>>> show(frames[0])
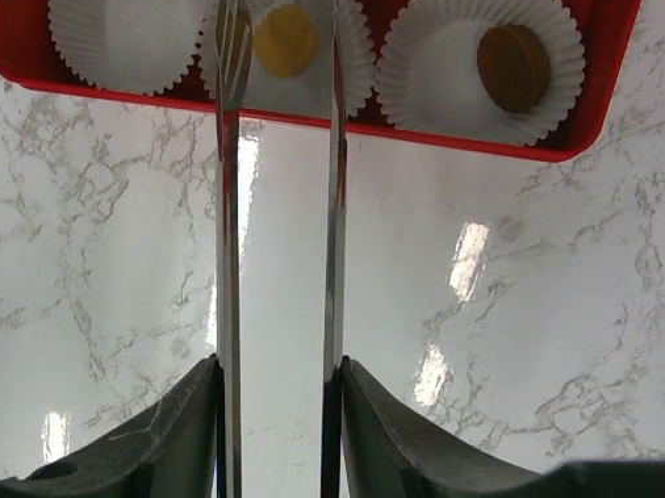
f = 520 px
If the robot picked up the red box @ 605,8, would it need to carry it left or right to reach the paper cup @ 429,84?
Left.

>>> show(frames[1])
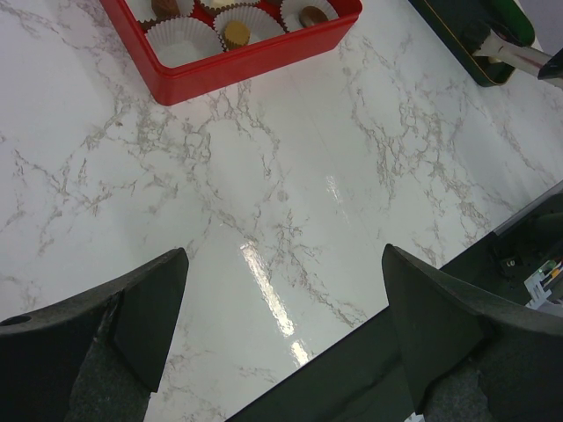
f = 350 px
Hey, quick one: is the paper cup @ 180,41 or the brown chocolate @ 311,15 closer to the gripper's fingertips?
The paper cup.

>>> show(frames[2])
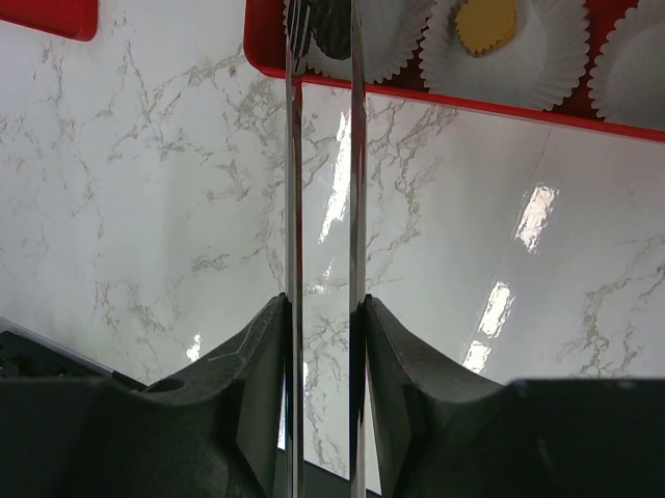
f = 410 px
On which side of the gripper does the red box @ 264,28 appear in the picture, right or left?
Left.

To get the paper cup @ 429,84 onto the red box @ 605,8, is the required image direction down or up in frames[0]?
Up.

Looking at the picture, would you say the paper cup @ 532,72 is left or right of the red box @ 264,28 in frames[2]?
Right.

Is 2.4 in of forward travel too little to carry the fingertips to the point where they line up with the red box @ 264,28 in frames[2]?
Yes.

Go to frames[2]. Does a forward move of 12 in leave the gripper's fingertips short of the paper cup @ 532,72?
No.

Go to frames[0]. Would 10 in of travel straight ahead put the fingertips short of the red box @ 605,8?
No.

